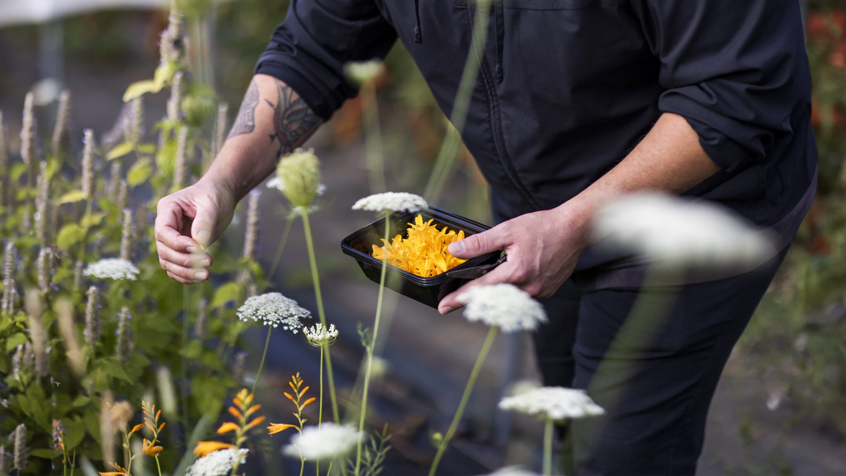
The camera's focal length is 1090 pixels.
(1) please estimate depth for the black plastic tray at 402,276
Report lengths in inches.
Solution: 43.2
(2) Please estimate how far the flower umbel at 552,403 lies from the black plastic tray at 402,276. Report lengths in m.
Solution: 0.242
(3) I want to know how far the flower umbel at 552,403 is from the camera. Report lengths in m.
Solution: 0.921
